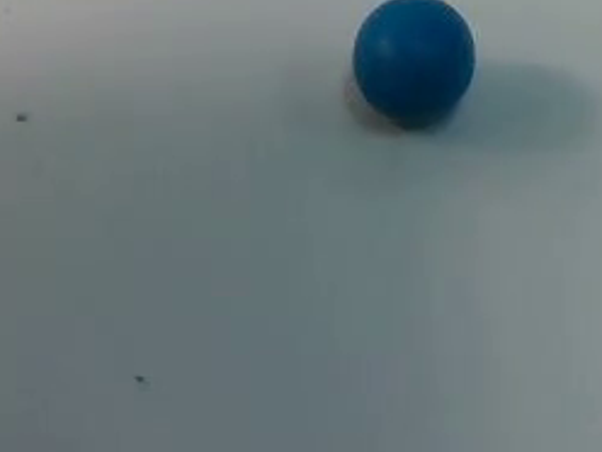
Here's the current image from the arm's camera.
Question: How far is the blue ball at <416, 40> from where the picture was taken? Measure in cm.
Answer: Approximately 47.6 cm.

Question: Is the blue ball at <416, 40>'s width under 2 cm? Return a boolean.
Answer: False

